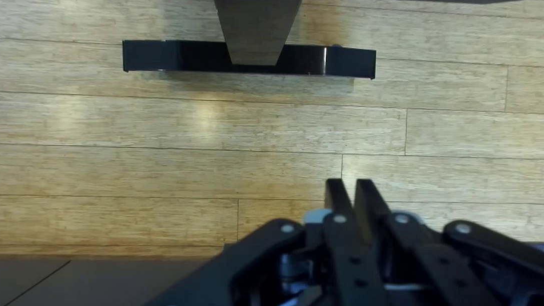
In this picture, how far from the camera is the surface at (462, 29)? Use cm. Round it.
107 cm
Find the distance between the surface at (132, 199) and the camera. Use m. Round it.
1.03 m
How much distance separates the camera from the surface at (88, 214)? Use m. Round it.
1.03 m
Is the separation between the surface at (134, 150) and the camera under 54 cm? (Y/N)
N
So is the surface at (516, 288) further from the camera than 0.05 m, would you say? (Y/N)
Y
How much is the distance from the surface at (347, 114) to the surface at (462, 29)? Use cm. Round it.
42 cm
